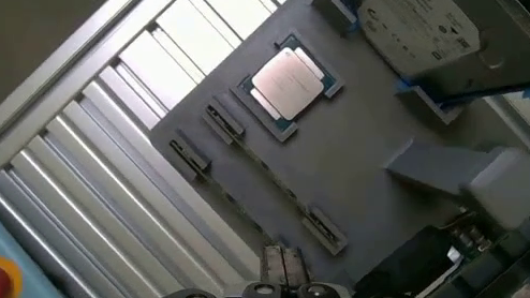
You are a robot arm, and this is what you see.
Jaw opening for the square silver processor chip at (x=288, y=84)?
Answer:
In reality, the square silver processor chip at (x=288, y=84) is 4.9 centimeters wide.
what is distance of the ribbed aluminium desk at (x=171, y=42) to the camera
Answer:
Relative to the camera, the ribbed aluminium desk at (x=171, y=42) sits at a depth of 33.3 centimeters.
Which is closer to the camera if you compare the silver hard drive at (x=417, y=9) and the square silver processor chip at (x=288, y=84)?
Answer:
Checking the silver hard drive at (x=417, y=9) against the square silver processor chip at (x=288, y=84), the one with less depth is the silver hard drive.
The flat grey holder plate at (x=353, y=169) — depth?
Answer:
The flat grey holder plate at (x=353, y=169) lies at roughly 32.2 centimeters from the camera.
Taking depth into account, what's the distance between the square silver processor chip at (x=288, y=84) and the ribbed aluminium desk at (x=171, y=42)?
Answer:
From the square silver processor chip at (x=288, y=84) to the ribbed aluminium desk at (x=171, y=42) it is 10.0 centimeters.
